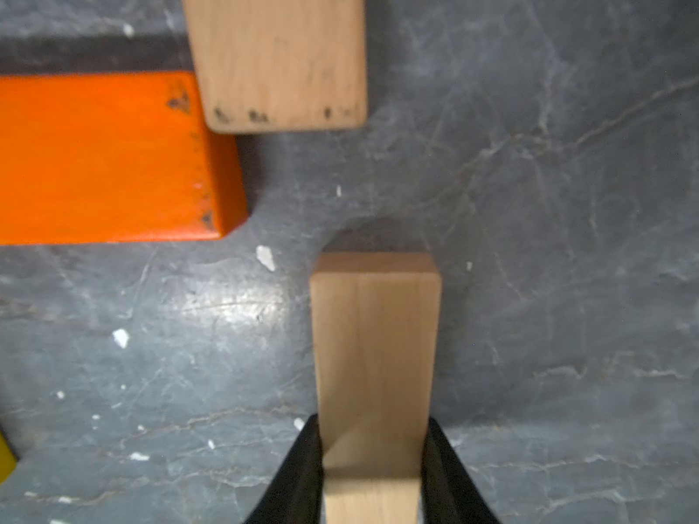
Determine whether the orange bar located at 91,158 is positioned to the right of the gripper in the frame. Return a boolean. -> False
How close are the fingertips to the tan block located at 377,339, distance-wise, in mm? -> 42 mm
